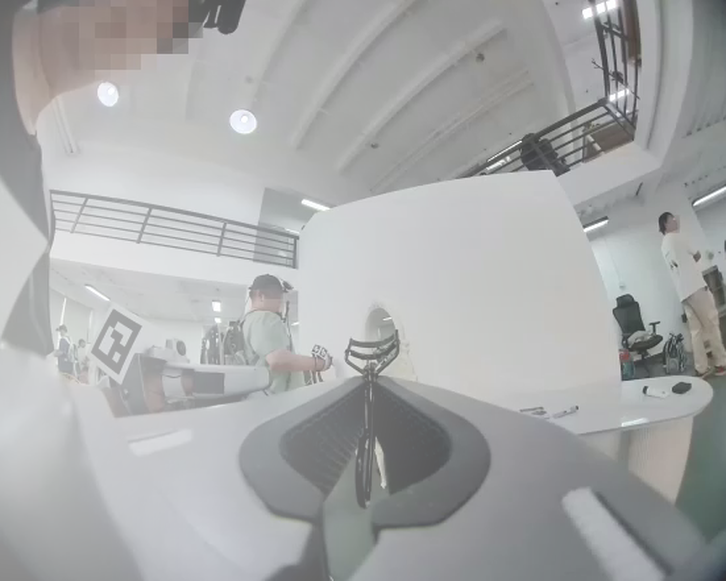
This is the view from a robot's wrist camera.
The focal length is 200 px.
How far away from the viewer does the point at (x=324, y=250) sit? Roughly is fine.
10 ft
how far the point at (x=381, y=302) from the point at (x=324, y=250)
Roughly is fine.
5 ft
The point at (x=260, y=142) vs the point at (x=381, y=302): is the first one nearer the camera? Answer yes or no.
no
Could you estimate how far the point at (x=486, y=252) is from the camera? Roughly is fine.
4 ft
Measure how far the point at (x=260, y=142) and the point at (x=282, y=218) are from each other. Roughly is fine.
7 ft
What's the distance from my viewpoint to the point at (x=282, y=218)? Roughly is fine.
14 ft
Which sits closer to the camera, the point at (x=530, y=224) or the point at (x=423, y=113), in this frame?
the point at (x=530, y=224)
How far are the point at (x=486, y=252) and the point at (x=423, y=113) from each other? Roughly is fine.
14 ft
